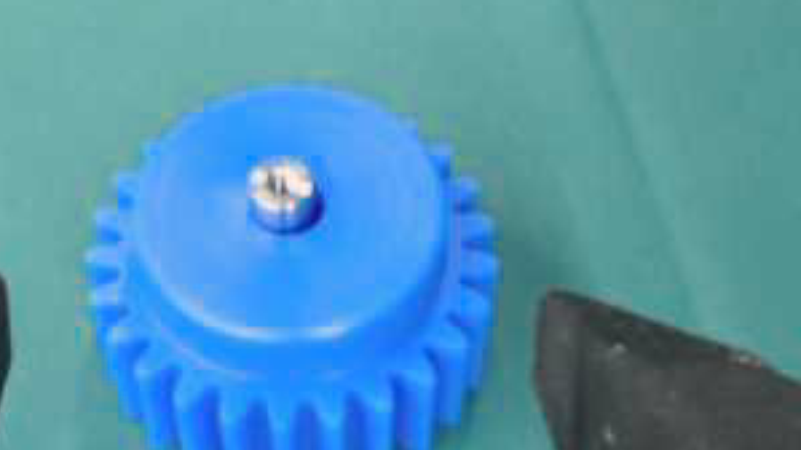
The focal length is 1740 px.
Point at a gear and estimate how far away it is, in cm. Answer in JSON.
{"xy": [290, 282], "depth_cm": 30.9}
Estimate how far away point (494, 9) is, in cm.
40.6
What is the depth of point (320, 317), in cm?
30.5
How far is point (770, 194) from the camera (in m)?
0.37
